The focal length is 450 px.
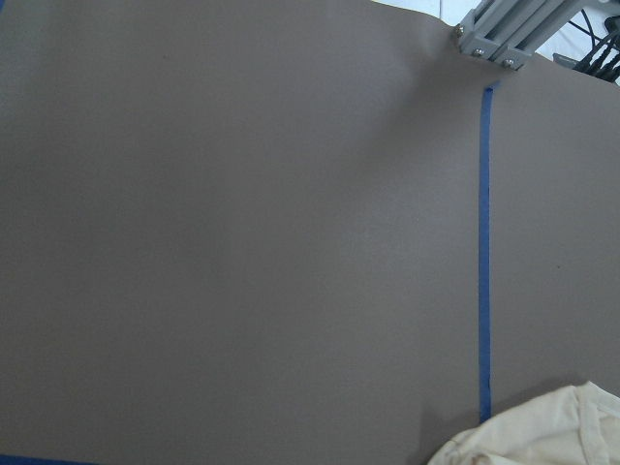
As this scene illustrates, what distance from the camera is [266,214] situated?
328 millimetres

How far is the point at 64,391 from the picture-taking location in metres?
0.26

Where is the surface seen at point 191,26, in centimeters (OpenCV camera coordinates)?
(-9.3, -16.4, 35.3)

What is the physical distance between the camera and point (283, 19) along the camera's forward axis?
379mm

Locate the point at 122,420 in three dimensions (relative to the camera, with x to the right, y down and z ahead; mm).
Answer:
(-112, 110, 267)

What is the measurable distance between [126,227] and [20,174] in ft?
0.24

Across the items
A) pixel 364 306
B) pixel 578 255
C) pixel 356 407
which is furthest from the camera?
pixel 578 255

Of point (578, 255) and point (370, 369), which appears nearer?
point (370, 369)

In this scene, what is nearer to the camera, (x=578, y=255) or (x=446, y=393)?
(x=446, y=393)

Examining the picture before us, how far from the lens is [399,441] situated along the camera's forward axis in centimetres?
30.7

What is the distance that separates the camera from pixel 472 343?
34.0cm

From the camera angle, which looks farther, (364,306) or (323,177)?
(323,177)

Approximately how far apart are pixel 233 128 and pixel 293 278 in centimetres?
12.2

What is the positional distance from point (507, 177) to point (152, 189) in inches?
11.61

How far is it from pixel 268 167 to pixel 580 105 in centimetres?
32.8

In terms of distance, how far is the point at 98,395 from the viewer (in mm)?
268

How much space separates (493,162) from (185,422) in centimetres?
32.1

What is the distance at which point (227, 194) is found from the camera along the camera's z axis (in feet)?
1.06

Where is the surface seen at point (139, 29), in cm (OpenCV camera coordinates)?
(-13.0, -15.6, 34.1)

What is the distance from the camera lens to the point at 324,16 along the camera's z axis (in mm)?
391

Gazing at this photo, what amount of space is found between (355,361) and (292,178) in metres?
0.14

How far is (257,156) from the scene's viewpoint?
338 millimetres

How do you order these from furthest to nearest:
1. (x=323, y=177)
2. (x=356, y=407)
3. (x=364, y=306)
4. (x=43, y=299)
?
(x=323, y=177), (x=364, y=306), (x=356, y=407), (x=43, y=299)
